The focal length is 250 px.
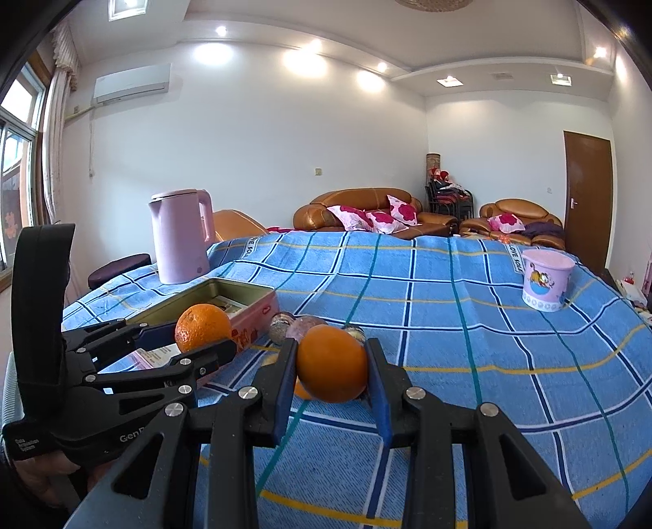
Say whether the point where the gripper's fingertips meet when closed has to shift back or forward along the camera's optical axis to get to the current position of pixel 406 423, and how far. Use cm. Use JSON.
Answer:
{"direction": "back", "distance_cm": 6.7}

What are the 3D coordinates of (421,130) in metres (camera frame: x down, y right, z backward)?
(-2.718, 1.670, -3.734)

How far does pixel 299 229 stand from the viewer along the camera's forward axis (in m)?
2.672

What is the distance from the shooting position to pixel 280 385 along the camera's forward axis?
0.079 metres

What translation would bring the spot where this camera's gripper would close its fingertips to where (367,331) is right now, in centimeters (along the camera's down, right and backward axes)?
(2.8, 4.7, -17.8)

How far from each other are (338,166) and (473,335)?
3082 mm

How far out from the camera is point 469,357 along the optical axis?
233mm

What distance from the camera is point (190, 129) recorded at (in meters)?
1.807

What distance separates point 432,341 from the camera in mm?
271

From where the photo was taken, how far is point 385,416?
6.7cm

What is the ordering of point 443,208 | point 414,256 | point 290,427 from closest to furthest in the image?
point 290,427, point 414,256, point 443,208

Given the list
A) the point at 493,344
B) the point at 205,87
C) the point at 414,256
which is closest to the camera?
the point at 493,344

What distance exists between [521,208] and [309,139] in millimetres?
3112

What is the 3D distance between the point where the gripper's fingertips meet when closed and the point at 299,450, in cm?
10.0

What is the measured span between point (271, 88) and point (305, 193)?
135.3 cm

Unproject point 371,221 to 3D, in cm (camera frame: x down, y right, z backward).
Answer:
(-62.1, 45.0, -259.0)

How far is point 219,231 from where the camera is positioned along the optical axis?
1.281 metres

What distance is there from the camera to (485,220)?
9.776 feet

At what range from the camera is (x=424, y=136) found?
12.489ft

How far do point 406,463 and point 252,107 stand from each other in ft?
9.554

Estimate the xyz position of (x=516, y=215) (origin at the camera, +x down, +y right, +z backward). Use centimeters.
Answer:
(-94.2, 270.6, -277.1)

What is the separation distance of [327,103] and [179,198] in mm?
2980

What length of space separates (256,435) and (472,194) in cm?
454.4

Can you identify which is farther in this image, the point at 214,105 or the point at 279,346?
the point at 214,105

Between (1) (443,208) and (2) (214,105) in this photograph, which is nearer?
(2) (214,105)

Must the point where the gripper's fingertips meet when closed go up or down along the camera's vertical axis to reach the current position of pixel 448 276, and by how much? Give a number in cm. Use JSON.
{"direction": "up", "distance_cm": 4.3}

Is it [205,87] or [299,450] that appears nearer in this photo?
[299,450]
